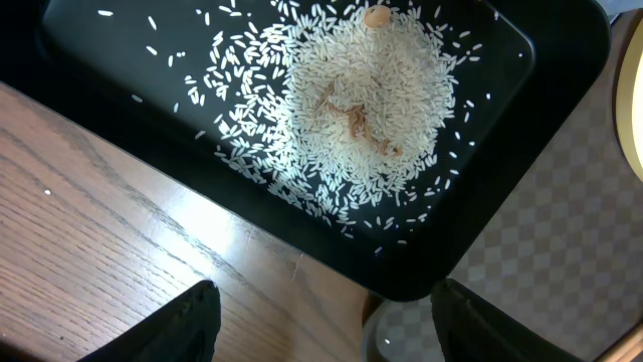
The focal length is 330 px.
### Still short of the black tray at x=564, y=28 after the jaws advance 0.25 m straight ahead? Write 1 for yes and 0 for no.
0

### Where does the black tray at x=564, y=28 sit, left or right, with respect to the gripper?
right

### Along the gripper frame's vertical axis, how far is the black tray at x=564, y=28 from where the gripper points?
up by 0.070 m

